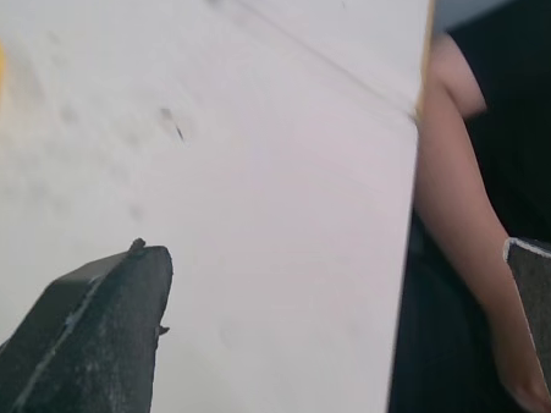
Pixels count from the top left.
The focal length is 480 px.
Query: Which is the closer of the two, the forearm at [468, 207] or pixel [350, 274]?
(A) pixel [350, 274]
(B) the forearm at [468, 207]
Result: A
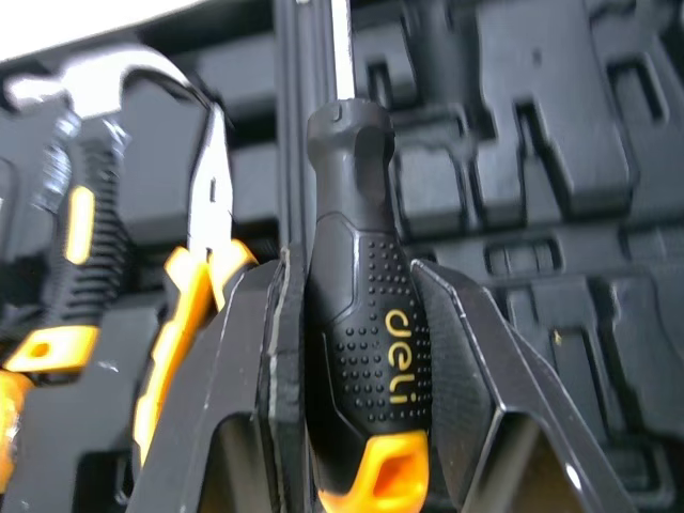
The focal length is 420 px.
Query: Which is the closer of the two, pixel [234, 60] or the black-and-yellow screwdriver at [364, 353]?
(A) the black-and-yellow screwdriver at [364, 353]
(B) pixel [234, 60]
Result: A
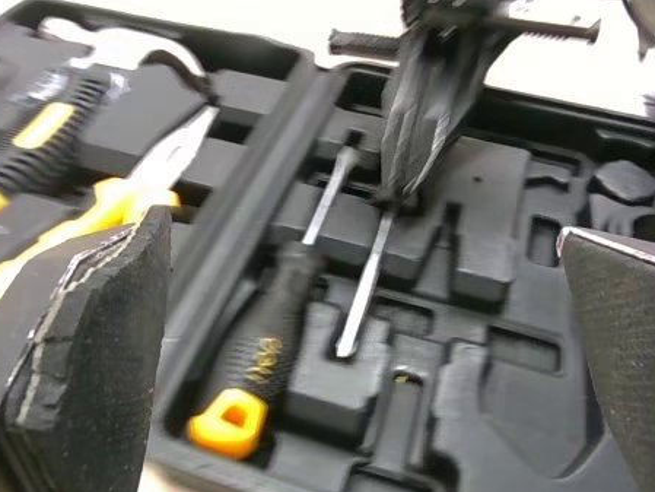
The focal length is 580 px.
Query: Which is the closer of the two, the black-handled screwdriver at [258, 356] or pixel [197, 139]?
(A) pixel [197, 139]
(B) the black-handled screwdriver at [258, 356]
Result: B
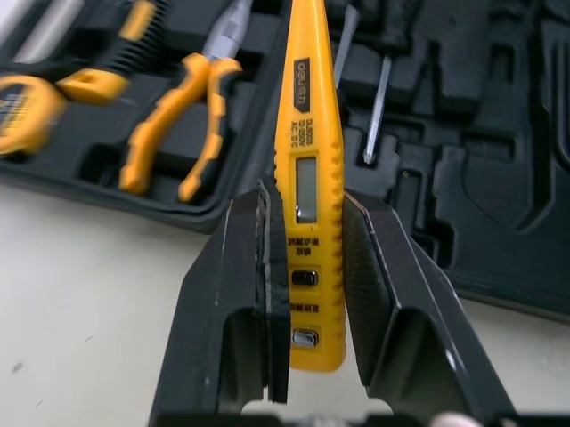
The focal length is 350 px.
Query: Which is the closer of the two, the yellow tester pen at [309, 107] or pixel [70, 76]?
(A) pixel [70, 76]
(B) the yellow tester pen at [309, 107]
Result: B
